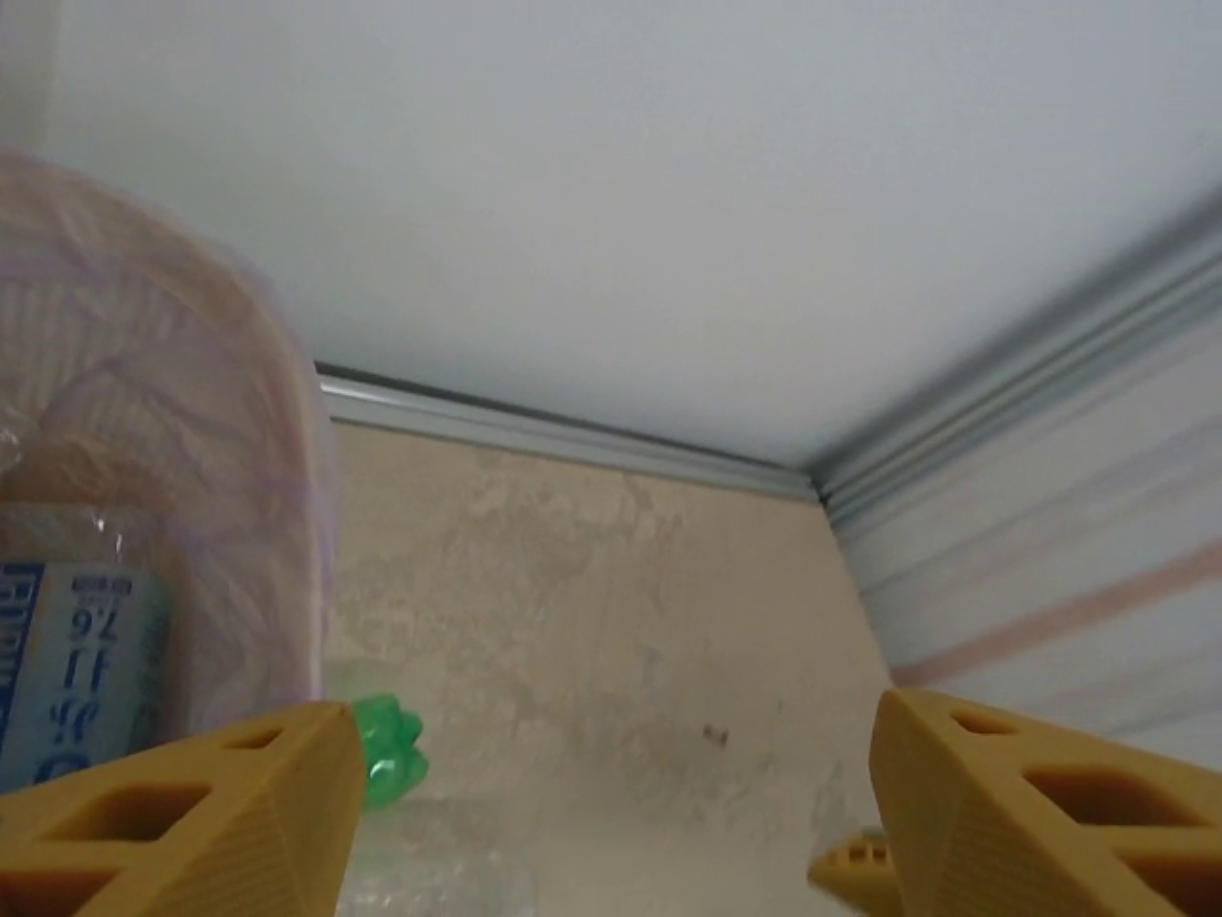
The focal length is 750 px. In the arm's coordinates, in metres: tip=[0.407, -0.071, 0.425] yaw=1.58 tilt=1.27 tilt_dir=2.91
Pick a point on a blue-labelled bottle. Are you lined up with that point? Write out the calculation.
Blue-labelled bottle: at (56, 669)
Where the gripper would land if lowered straight down: below the image
Offset right in the image ≈ -0.064 m
Offset up in the image ≈ 0.063 m
Image right, in the arm's axes = (cos(yaw), sin(yaw)) = (cos(1.58), sin(1.58)) = (-0.009, 1.000)
Image up, in the arm's axes = (-sin(yaw), cos(yaw)) = (-1.000, -0.009)
Move = offset right · image right + offset up · image up = -0.064 · (-0.009, 1.000) + 0.063 · (-1.000, -0.009) = (-0.062, -0.065) m
New position = tip + move = (0.407, -0.071) + (-0.062, -0.065) = (0.345, -0.136) m
Distance to move = √((-0.062)² + (-0.065)²) = 0.090 m
Lined up (within 0.02 m)? 0.090 ≥ 0.02, so no
